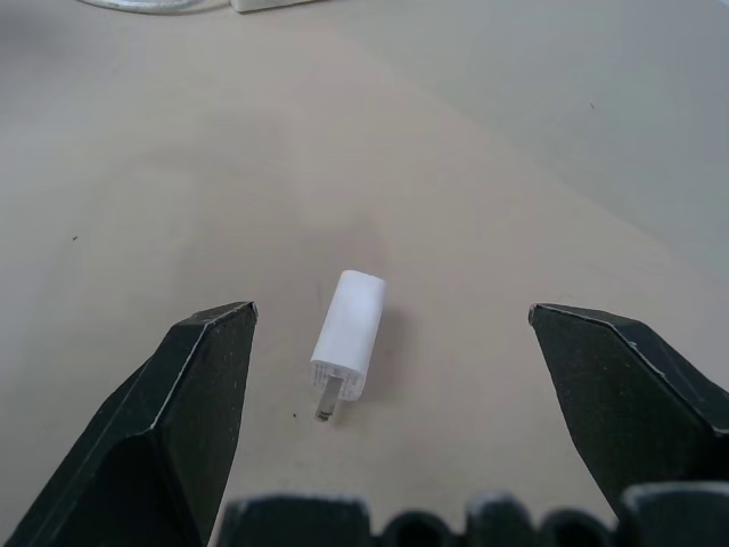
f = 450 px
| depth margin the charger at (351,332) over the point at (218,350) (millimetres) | 84 |
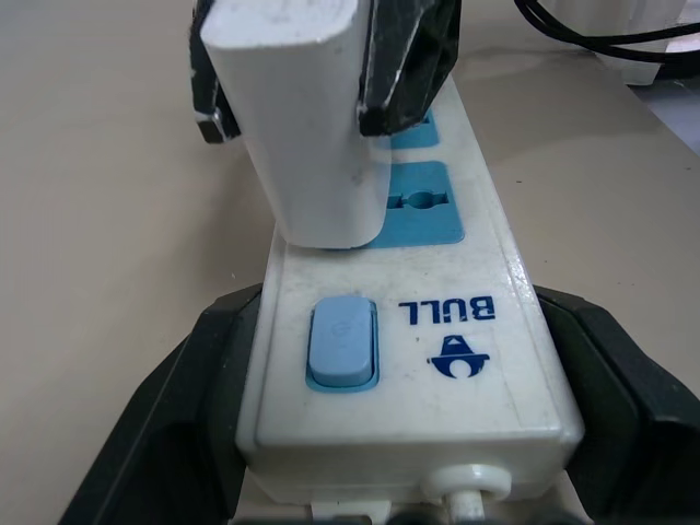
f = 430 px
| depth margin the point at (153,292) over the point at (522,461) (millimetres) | 62 |
